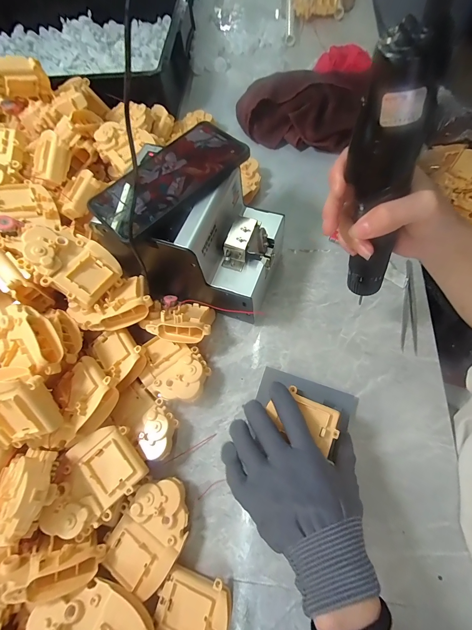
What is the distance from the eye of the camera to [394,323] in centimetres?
37.5

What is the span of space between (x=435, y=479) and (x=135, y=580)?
32.0 cm

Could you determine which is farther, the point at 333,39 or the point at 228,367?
the point at 333,39

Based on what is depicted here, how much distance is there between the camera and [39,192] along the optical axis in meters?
0.36

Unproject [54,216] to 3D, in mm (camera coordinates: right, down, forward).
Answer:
(-232, -126, 368)

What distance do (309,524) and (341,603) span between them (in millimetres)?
48

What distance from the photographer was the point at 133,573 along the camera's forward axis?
278mm

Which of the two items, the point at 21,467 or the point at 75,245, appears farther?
the point at 75,245

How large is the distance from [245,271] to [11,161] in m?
0.34

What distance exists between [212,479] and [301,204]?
0.41 meters

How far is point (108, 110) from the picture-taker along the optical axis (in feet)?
1.62

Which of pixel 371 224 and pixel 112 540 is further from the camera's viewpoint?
pixel 112 540

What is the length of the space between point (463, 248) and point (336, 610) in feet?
0.95

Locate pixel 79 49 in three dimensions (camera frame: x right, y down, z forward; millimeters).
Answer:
(-312, -528, 573)

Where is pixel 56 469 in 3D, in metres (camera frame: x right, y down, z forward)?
(-0.174, 0.150, 0.278)

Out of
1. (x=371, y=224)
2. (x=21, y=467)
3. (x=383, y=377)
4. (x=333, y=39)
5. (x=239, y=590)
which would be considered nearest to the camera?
(x=371, y=224)

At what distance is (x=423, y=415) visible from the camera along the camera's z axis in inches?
13.03

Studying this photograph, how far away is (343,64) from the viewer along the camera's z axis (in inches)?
20.61

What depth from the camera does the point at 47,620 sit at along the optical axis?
0.24m

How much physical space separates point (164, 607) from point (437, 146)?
3.036 feet

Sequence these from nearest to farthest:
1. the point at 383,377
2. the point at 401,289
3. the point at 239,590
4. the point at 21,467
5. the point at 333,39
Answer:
the point at 21,467, the point at 239,590, the point at 383,377, the point at 401,289, the point at 333,39

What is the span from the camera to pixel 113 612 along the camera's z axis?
24.7cm

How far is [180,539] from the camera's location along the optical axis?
28.5 centimetres
